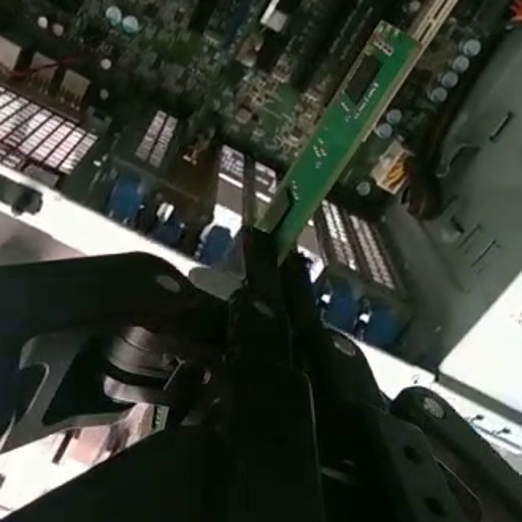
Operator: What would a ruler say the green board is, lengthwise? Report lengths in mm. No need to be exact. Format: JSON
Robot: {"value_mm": 57}
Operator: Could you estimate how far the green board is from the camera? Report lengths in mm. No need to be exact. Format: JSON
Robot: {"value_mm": 150}
